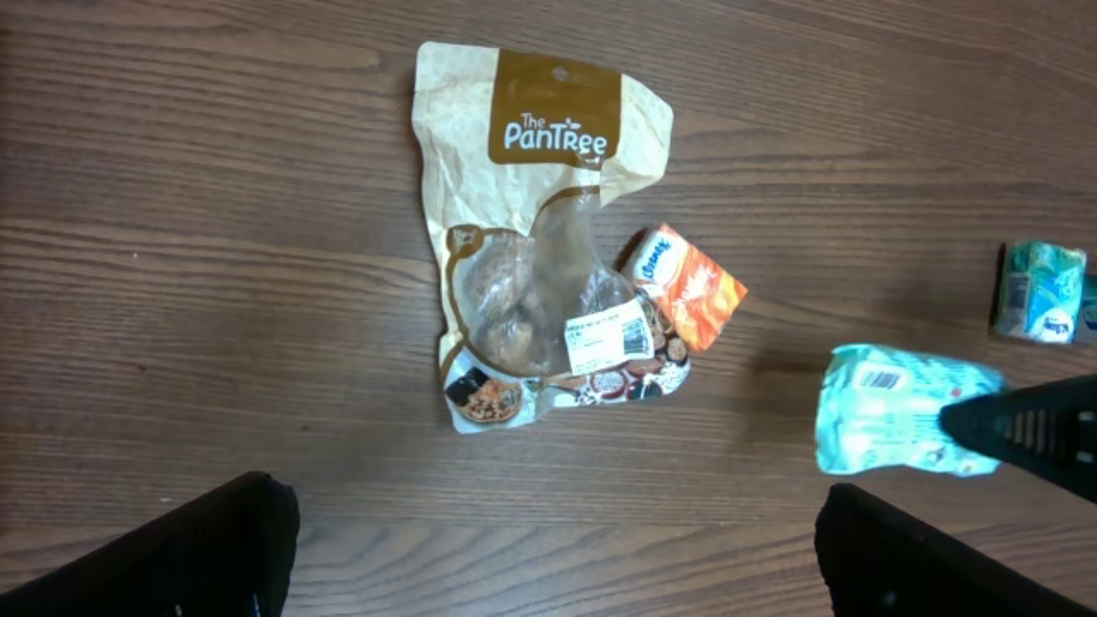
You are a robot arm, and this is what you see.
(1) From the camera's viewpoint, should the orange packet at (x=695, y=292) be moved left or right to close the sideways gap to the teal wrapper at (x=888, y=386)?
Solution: right
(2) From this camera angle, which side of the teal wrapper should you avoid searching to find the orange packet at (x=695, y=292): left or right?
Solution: right
